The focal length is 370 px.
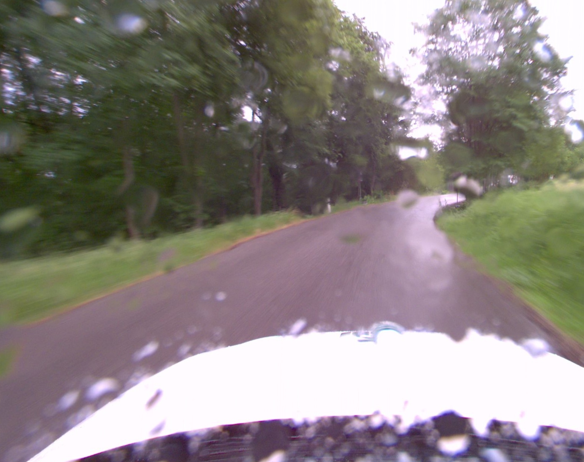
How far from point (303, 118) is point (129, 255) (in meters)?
20.5

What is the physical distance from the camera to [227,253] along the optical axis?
948cm

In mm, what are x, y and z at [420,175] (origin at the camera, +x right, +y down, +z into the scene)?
(19276, -8084, 51570)

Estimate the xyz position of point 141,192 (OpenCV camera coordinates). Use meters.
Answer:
(-6.38, -1.76, 17.70)

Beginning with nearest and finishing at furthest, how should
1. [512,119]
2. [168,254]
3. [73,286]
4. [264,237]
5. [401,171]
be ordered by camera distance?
[73,286], [168,254], [264,237], [512,119], [401,171]

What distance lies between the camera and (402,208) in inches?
1011

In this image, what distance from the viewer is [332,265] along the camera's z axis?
7625 millimetres

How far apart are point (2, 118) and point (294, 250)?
24.1 metres

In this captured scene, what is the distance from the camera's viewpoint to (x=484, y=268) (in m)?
6.67

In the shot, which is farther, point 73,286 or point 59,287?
point 73,286

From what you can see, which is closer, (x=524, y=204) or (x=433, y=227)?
(x=524, y=204)

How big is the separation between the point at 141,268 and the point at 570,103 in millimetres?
19832

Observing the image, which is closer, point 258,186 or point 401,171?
point 258,186

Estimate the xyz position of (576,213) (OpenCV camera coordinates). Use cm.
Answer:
(566, -30, 637)

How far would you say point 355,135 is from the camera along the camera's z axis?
34948 millimetres

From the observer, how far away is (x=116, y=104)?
12027 mm

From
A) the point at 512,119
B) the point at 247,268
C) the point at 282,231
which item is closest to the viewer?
the point at 247,268

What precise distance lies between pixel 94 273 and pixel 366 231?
8.33m

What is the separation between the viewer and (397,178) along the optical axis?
1984 inches

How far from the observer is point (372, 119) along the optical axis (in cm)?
3252

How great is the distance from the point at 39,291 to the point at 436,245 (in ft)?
27.4

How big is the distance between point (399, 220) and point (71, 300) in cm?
1432

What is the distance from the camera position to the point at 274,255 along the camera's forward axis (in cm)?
888
